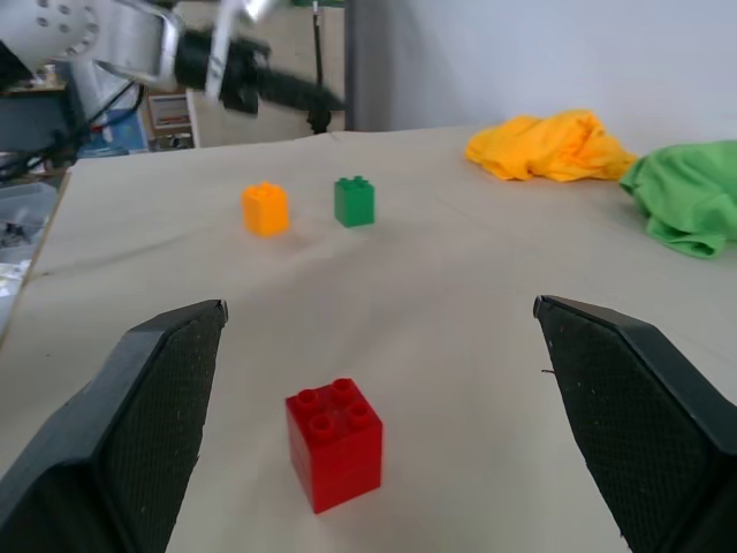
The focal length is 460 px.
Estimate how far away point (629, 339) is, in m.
0.073
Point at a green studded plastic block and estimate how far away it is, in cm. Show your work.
Location: (354, 192)
Edges: (354, 179), (354, 226)
Span in pixels = 226 − 179 = 47 px
True span ≈ 4.6 cm
Distance from the camera = focal length × true span / span in pixels = 460 × 4.6 / 47 = 45.0 cm
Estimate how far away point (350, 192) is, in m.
0.442
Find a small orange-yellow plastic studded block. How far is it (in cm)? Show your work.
Location: (265, 202)
Edges: (263, 182), (267, 235)
Span in pixels = √((267 − 263)² + (235 − 182)²) = 53 px
True span ≈ 5.0 cm
Distance from the camera = focal length × true span / span in pixels = 460 × 5.0 / 53 = 43.4 cm
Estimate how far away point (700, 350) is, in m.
0.281
